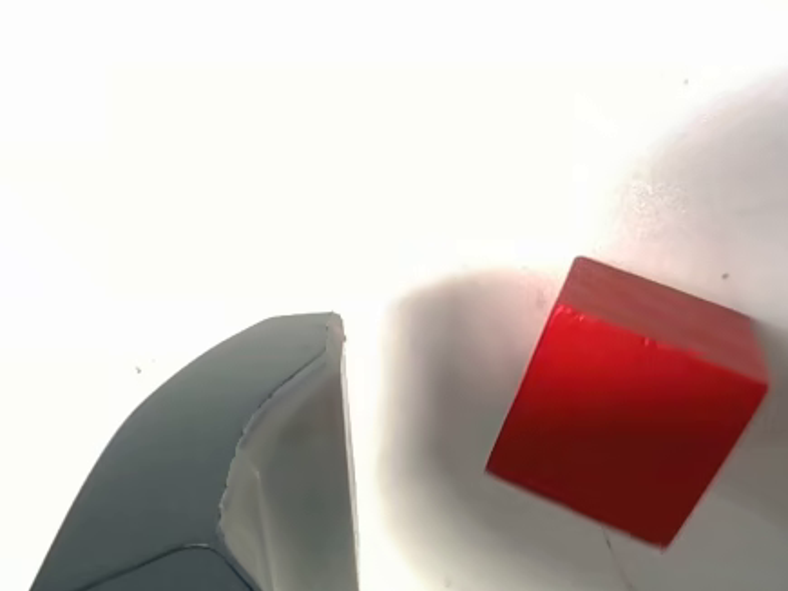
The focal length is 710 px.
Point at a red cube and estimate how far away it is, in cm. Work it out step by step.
Pixel: (629, 401)
Edge pixels: (531, 358), (734, 446)
Apparent span = √((734 − 531)² + (446 − 358)²) = 221 px
Physical span ≈ 3.6 cm
Distance from the camera = focal length × physical span / apparent span = 710 × 3.6 / 221 = 11.6 cm
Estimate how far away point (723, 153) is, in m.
0.145
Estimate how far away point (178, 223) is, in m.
0.202
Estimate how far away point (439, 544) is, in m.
0.212
